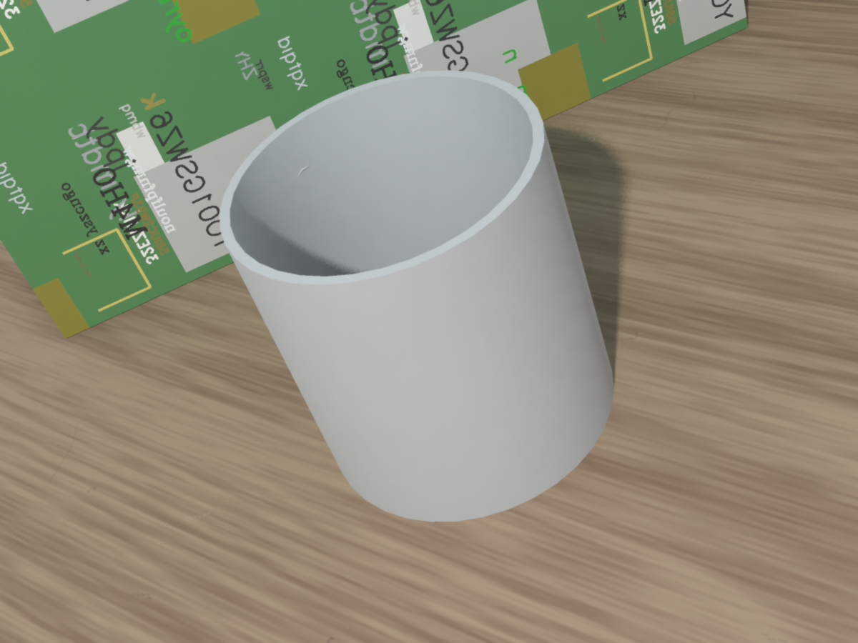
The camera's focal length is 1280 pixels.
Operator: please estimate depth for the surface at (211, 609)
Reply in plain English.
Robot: The distance from the camera to the surface at (211, 609) comes out to 0.376 metres.
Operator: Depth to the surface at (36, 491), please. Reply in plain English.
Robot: The surface at (36, 491) sits 0.435 metres from the camera.
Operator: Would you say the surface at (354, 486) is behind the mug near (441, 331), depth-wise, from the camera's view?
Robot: yes
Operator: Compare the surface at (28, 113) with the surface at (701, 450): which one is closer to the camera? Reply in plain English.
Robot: Between the surface at (28, 113) and the surface at (701, 450), the one more in the foreground is the surface at (701, 450).
